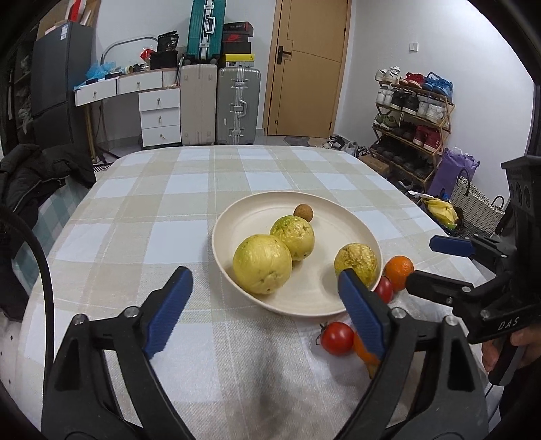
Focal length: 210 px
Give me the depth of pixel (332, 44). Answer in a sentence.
Its depth is about 184.6 cm.

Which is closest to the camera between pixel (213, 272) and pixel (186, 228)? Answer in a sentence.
Pixel (213, 272) is in front.

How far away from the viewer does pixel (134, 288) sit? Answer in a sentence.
Pixel (134, 288) sits about 19.5 cm away.

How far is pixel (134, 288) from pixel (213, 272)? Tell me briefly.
Roughly 10.0 cm in a straight line.

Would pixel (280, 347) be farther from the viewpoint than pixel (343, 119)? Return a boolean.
False

